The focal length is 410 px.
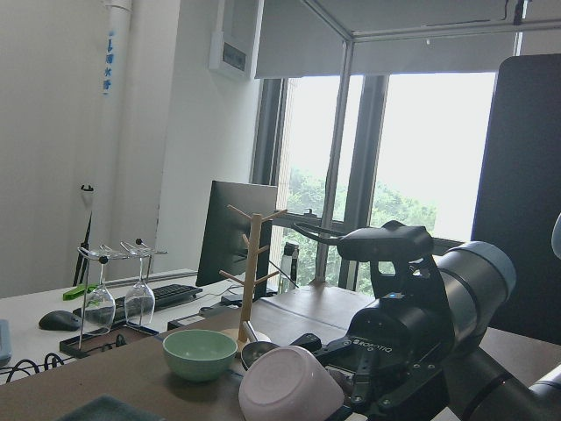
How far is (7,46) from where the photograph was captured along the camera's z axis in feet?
7.36

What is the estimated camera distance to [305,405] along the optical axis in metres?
0.25

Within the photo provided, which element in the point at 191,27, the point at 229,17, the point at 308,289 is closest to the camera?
the point at 308,289

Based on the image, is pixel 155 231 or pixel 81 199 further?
pixel 81 199

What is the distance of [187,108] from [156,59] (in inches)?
12.81

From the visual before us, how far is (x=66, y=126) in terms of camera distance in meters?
2.59

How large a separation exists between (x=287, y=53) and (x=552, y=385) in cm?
282.0

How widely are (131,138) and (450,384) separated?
8.047 feet

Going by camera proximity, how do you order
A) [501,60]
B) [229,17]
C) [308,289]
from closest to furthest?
[308,289] < [501,60] < [229,17]

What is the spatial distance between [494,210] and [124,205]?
7.102 ft

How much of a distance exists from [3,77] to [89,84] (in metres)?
0.52

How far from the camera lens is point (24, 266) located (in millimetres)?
2480

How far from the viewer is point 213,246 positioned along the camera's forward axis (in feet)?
3.89

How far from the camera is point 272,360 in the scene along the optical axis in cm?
28.5

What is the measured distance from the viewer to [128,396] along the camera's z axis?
64.5 centimetres

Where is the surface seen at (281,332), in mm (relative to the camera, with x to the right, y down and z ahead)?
(2, 294, 1001)

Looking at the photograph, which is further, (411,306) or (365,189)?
(365,189)

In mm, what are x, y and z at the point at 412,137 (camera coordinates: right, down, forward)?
(879, -506, 2726)

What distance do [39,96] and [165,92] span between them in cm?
76.1

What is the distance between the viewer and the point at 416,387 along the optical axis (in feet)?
0.88

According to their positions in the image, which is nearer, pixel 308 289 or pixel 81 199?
pixel 308 289

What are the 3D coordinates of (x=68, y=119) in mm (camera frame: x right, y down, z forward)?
(-1351, -594, 2594)

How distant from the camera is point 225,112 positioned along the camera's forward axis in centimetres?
286.0
